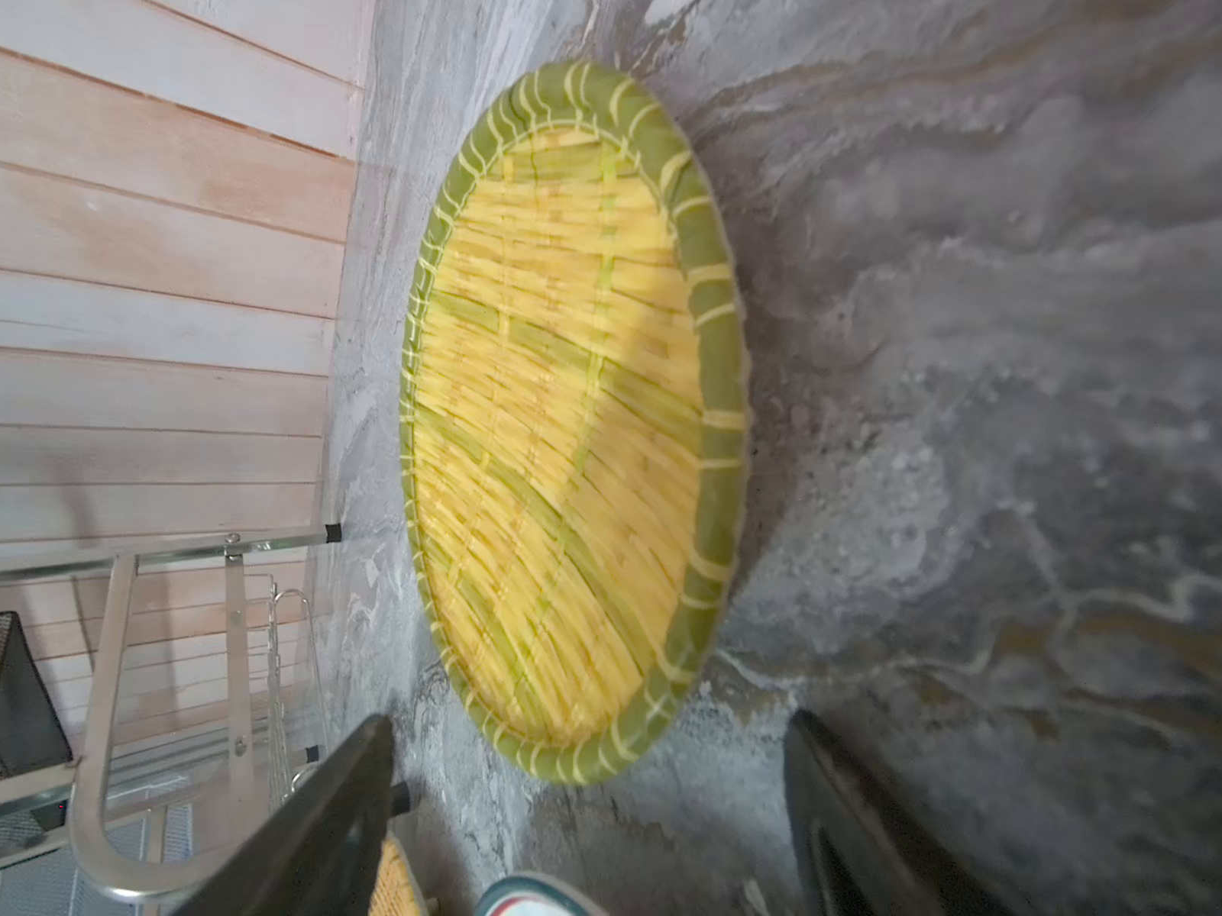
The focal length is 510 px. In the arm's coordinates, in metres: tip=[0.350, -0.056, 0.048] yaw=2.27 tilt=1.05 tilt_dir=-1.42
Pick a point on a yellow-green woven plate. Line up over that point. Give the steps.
Yellow-green woven plate: pixel (573, 430)
Going straight down, the gripper lands at: (628, 723)
Gap right in the picture ≈ -0.045 m
Gap up in the picture ≈ 0.056 m
Picture right, in the arm's axes = (cos(yaw), sin(yaw)) = (cos(2.27), sin(2.27)) = (-0.644, 0.765)
Picture up, in the arm's axes = (-sin(yaw), cos(yaw)) = (-0.765, -0.644)
Move = gap right × picture right + gap up × picture up = -0.045 × (-0.644, 0.765) + 0.056 × (-0.765, -0.644) = (-0.014, -0.070) m
Goal = tip + move = (0.350, -0.056) + (-0.014, -0.070) = (0.336, -0.126) m
Distance to move = √((-0.014)² + (-0.070)²) = 0.071 m
Lined up already (within 0.02 m)? 0.071 ≥ 0.02, so no
